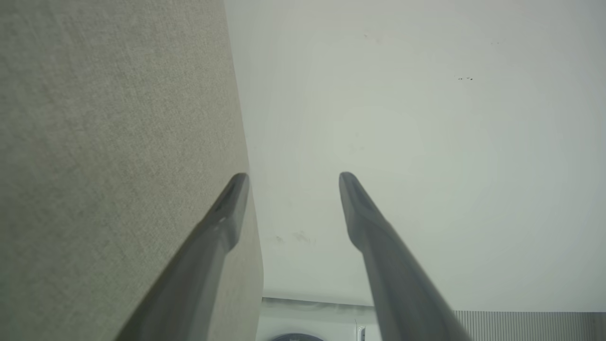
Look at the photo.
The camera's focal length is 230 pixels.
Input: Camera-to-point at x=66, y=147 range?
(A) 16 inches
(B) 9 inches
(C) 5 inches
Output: C
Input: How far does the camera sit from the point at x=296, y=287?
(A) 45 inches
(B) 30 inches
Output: A
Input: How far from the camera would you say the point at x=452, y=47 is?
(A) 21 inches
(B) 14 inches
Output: A
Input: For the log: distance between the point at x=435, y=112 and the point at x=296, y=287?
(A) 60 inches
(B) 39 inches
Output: B
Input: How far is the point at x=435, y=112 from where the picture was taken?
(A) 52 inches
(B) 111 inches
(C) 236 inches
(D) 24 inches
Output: D
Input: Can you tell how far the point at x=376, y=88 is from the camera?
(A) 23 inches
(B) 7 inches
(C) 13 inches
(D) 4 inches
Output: A
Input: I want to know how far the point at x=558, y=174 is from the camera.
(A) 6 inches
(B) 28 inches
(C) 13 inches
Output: B
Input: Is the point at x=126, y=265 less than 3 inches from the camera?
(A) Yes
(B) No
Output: B
